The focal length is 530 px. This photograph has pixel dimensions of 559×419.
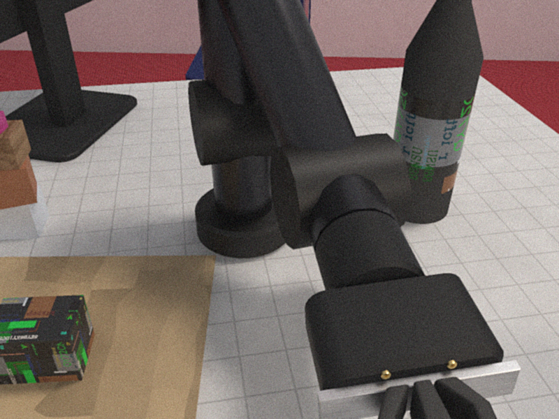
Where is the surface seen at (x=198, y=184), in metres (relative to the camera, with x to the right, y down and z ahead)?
(-0.103, -0.032, 0.672)

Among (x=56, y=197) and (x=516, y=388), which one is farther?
(x=56, y=197)

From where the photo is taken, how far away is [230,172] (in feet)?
1.70

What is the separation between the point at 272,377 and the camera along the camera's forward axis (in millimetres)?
432

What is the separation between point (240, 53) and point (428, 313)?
0.25 metres

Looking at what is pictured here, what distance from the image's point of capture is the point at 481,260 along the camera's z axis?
0.55 m

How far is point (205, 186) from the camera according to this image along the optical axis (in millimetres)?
670

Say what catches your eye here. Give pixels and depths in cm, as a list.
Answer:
- box [44,339]: 39.6 cm

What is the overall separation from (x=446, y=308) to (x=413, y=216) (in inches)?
12.75

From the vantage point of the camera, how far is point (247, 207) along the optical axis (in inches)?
21.26

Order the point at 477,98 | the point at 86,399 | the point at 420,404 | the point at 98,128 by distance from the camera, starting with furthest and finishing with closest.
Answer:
1. the point at 477,98
2. the point at 98,128
3. the point at 86,399
4. the point at 420,404

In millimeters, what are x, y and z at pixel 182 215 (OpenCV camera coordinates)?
(-113, 7, 617)

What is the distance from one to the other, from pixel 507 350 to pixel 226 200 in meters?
0.30

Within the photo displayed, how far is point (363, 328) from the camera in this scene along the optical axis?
280mm

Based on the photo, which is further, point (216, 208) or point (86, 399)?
point (216, 208)

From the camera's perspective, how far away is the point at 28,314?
41.6 cm

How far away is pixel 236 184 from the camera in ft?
1.72

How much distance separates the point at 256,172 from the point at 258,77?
5.12 inches
